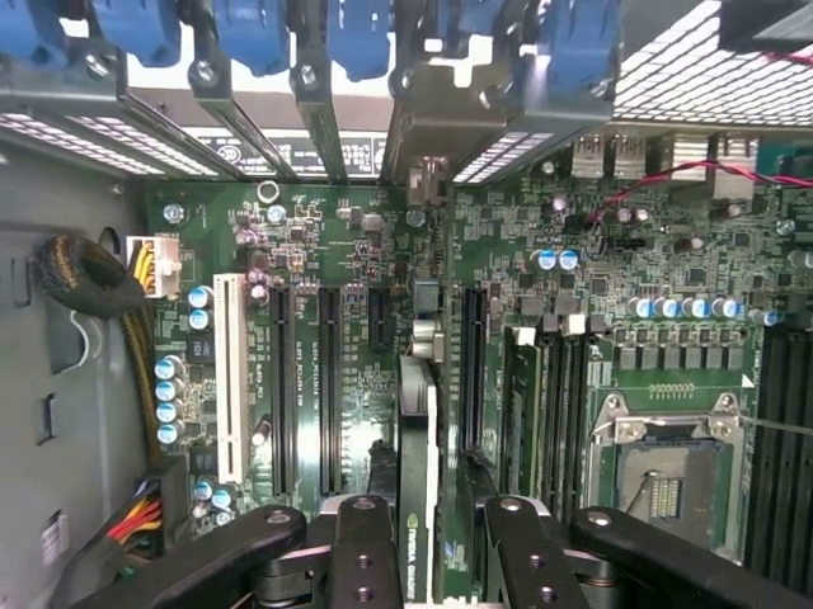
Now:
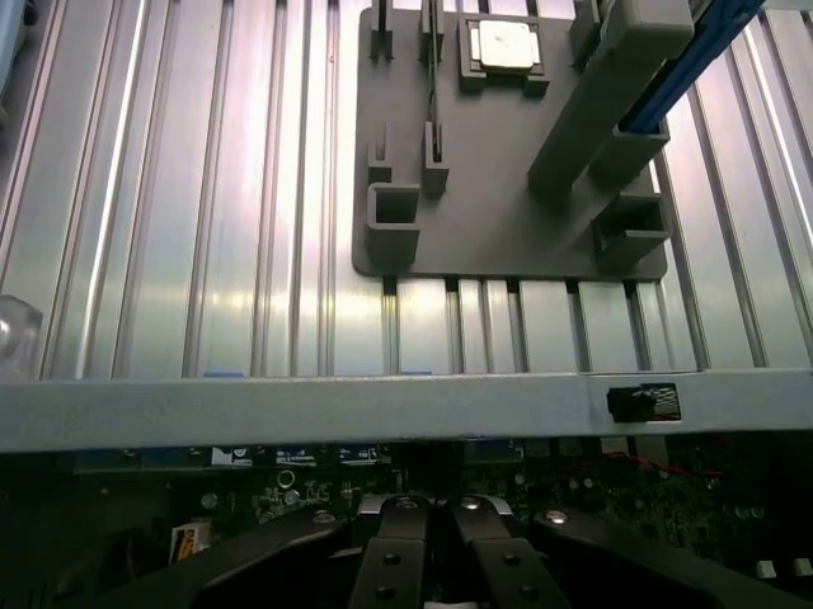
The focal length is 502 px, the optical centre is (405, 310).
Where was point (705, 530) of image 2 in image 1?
[761, 279]
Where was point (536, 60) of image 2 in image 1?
out of view
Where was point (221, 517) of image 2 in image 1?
[191, 233]
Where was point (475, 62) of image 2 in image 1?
out of view
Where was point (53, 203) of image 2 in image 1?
out of view
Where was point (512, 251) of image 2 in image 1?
out of view
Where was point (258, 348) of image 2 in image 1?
hidden
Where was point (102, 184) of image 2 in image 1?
out of view
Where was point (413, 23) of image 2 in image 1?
out of view
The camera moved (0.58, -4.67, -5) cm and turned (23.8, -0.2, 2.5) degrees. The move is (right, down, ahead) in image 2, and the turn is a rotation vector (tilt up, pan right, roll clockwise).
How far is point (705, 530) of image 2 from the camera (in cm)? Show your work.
In image 1: (761, 279)
Lens distortion: small
Without the rotation = (761, 279) rotated by (-23.8, 0.2, -2.5) degrees = (787, 478)
Parallax in x = 787 − 705 = 82 px
Pixels from centre = 787 − 405 = 382 px
Depth = (focal length × move right − pixels from centre × move ahead) ÷ parallax = (502 × 0.58 − 382 × (-5)) ÷ 82 = (291.16 − (-1910)) ÷ 82 = 2201.16 ÷ 82 = 26.8 cm
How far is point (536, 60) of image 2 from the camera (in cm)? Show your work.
In image 1: out of view, so can't triangulate
Depth by eye ≈ 35.9 cm
